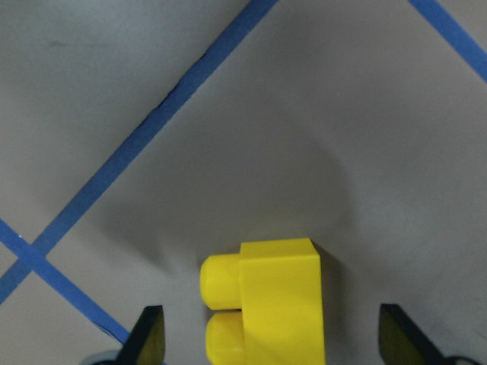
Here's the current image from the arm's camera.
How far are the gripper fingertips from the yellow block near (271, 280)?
around 1.9 cm
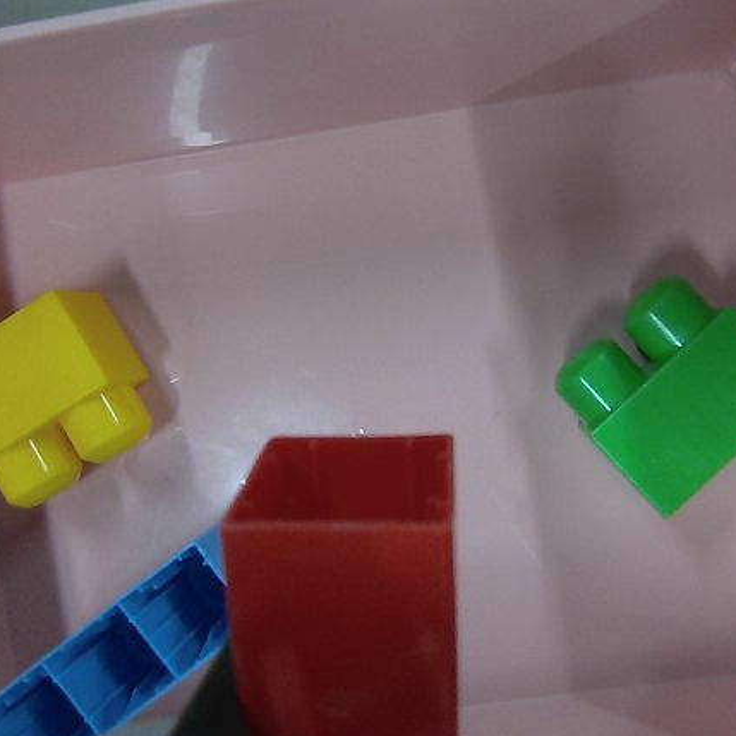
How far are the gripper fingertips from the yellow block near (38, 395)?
around 19.5 cm
